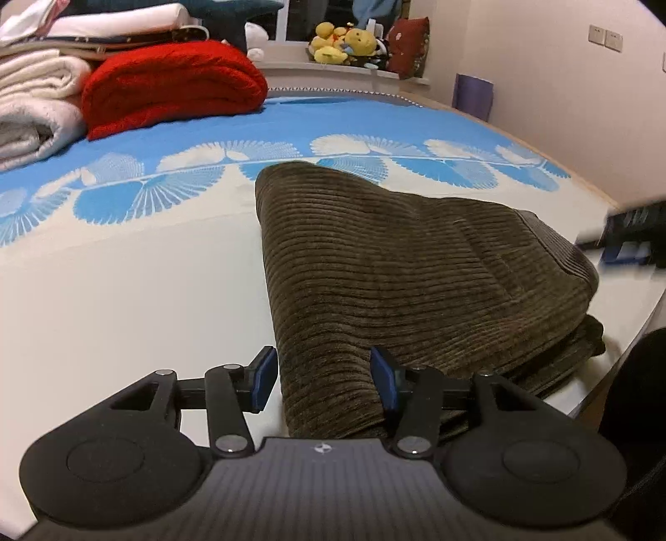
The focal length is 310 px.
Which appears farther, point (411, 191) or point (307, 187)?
point (411, 191)

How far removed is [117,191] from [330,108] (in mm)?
769

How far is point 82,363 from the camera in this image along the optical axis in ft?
0.610

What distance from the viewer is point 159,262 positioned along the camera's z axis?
28.9 cm

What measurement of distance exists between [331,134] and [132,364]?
0.650 meters

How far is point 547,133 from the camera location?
1.022 metres

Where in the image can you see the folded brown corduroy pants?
(416, 266)

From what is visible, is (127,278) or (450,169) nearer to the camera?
(127,278)

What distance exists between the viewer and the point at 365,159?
1.844 feet

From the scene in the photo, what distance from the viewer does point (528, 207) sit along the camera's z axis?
0.497m

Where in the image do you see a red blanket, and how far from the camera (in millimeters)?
[171, 83], 664 millimeters

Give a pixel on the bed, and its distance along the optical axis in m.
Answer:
[125, 300], 0.246 m

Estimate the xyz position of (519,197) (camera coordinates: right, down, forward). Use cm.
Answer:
(39.5, -16.5, 52.8)

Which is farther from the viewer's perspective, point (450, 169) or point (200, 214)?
point (450, 169)

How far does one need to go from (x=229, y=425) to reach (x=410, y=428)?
0.044m

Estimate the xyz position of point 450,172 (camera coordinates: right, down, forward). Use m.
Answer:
(0.252, -0.213, 0.565)

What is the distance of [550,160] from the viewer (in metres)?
0.765

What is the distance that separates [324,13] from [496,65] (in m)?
1.348

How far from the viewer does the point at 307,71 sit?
1.229 meters

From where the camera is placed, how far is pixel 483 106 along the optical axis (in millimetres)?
1254
